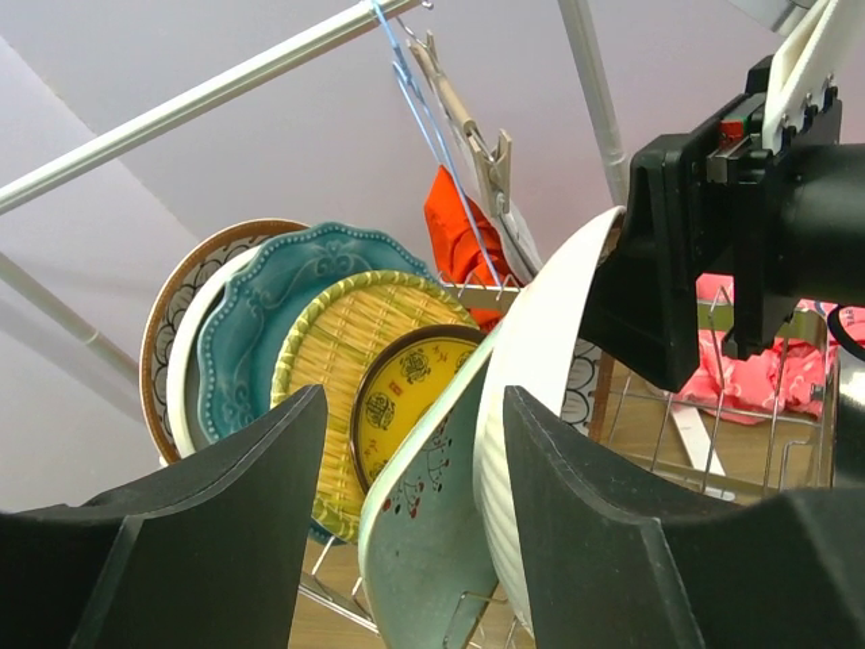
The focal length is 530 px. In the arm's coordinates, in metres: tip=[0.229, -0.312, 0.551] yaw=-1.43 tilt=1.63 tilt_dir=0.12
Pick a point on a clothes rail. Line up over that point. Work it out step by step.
Clothes rail: at (338, 30)
Where the gripper would land: (489, 506)
Gap right in the picture ≈ -0.063 m
Gap up in the picture ≈ 0.339 m
Picture right, in the arm's axes = (cos(yaw), sin(yaw)) = (cos(-1.43), sin(-1.43)) = (0.140, -0.990)
Picture up, in the arm's axes = (-sin(yaw), cos(yaw)) = (0.990, 0.140)
Move = gap right * picture right + gap up * picture up = -0.063 * (0.140, -0.990) + 0.339 * (0.990, 0.140) = (0.327, 0.110) m
New position = tip + move = (0.229, -0.312) + (0.327, 0.110) = (0.556, -0.202) m
Length of the move = sqrt(0.327^2 + 0.110^2) = 0.345 m
Lined up before the move (within 0.02 m)? 0.345 >= 0.02, so no
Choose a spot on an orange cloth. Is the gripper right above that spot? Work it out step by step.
Orange cloth: at (461, 262)
Where the gripper would land: (489, 506)
Gap right in the picture ≈ -0.050 m
Gap up in the picture ≈ 0.334 m
Picture right, in the arm's axes = (cos(yaw), sin(yaw)) = (cos(-1.43), sin(-1.43)) = (0.140, -0.990)
Picture up, in the arm's axes = (-sin(yaw), cos(yaw)) = (0.990, 0.140)
Move = gap right * picture right + gap up * picture up = -0.050 * (0.140, -0.990) + 0.334 * (0.990, 0.140) = (0.324, 0.096) m
New position = tip + move = (0.229, -0.312) + (0.324, 0.096) = (0.553, -0.216) m
Length of the move = sqrt(0.324^2 + 0.096^2) = 0.338 m
Lined up (within 0.02 m)? 0.338 >= 0.02, so no
